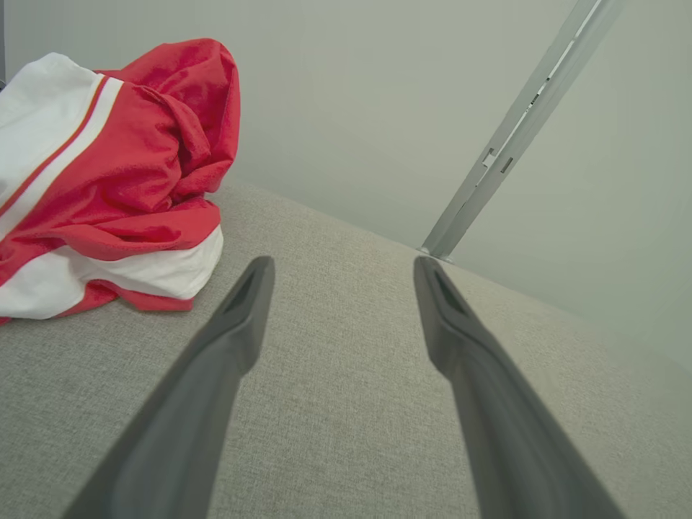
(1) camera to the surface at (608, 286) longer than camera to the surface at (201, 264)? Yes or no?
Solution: Yes.
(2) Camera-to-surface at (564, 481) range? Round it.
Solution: Somewhere near 6 cm.
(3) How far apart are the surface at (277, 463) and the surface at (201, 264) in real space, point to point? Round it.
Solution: It comes to 14 cm.
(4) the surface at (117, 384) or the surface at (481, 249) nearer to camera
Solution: The surface at (117, 384) is the nearer one.
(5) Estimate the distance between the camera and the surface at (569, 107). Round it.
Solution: About 66 cm.
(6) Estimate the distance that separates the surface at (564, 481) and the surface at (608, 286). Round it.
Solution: I'd say 102 cm.
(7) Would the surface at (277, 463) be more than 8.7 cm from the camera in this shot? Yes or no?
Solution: Yes.
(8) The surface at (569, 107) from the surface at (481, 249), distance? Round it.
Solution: That's roughly 33 cm.
